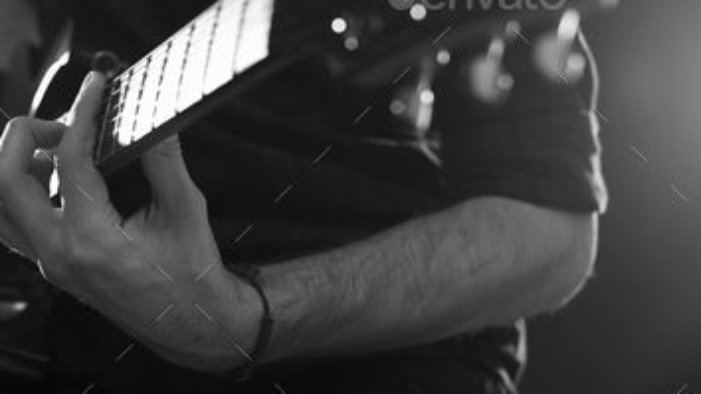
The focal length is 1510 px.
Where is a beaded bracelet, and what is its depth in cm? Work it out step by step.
Position in the image: (264, 323)
Opposite edges: (246, 379), (252, 264)
Size in the image = sqrt((252 - 246)**2 + (379 - 264)**2) = 115 px
Real size ~ 7.8 cm
Distance = focal length * real size / size in the image = 1510 * 7.8 / 115 = 102.4 cm
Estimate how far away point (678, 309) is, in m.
2.02
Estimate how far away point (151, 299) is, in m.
0.99
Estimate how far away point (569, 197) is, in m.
1.06
